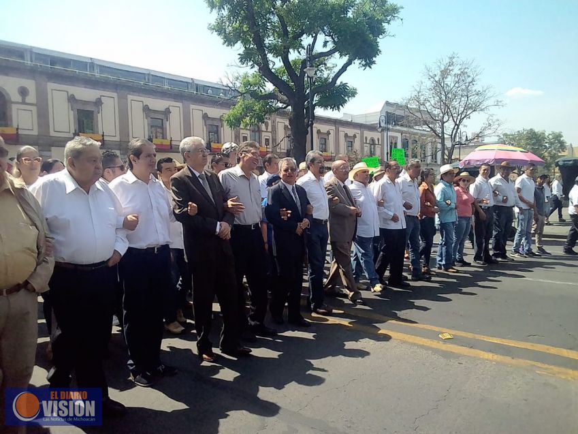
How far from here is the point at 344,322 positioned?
5.08 metres

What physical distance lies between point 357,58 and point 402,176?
10.3 metres

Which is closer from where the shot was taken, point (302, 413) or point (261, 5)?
point (302, 413)

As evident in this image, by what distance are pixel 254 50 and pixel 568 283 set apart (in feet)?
44.1

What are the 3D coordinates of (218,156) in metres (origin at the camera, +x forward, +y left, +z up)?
(6.49, 1.09, 0.94)

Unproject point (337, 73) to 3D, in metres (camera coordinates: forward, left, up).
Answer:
(16.92, -1.95, 5.78)

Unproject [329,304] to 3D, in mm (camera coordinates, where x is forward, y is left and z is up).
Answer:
(5878, -564, -1233)

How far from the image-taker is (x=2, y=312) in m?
2.34

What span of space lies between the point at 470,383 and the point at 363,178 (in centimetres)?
370

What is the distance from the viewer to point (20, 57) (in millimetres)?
29438

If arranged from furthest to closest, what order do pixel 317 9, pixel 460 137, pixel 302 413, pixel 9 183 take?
pixel 460 137, pixel 317 9, pixel 302 413, pixel 9 183

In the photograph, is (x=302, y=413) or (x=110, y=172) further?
(x=110, y=172)

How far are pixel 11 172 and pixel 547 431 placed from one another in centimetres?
541

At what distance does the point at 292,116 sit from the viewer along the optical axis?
16609 mm

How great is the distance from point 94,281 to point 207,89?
39530 millimetres

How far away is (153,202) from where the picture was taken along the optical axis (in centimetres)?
370

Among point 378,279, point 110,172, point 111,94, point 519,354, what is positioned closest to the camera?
point 519,354

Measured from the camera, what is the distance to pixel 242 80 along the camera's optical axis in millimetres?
17736

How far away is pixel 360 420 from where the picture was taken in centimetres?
294

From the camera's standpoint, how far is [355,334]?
4.65m

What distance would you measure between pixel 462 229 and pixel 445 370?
5188mm

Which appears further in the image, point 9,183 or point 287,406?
point 287,406

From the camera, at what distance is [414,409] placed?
3.07 m
